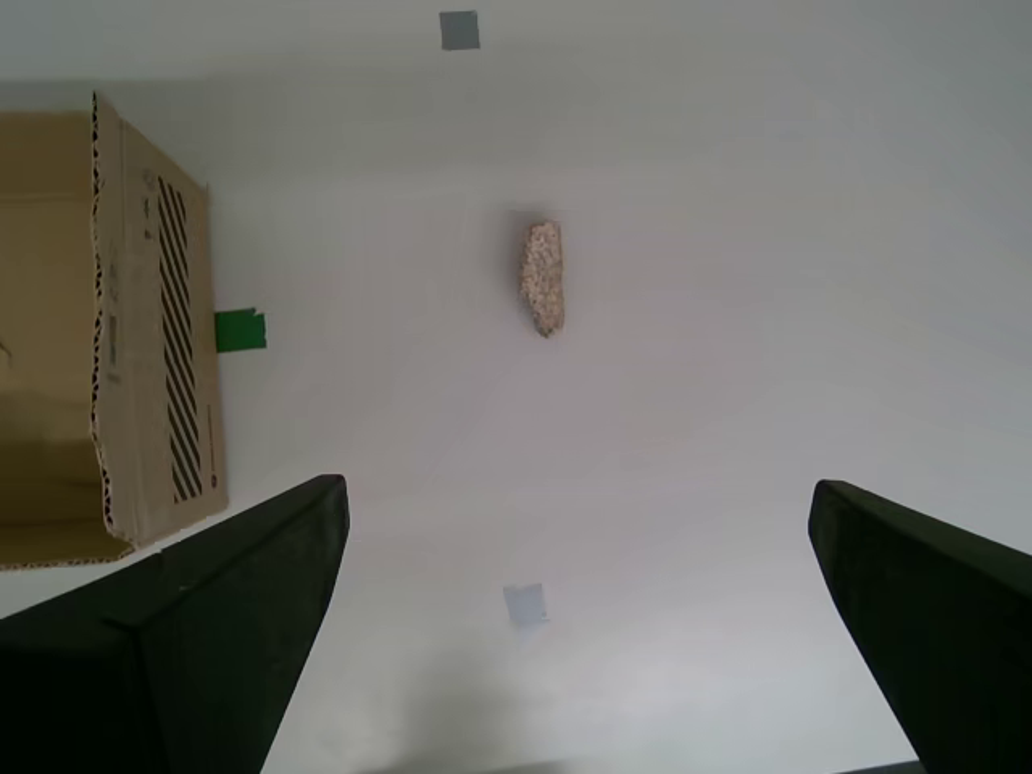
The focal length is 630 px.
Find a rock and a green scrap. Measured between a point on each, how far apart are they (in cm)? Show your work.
Rock: pixel (542, 253), depth ≈ 37.5 cm
Green scrap: pixel (242, 326), depth ≈ 39.2 cm
Difference across the image ≈ 19.1 cm
Depth difference = 39.2 - 37.5 = 1.7 cm
Total distance = √(difference across the image² + depth difference²) = √(19.1² + 1.7²) = 19.2 cm
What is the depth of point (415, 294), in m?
0.402
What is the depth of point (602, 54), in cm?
41.1
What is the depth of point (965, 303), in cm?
43.2
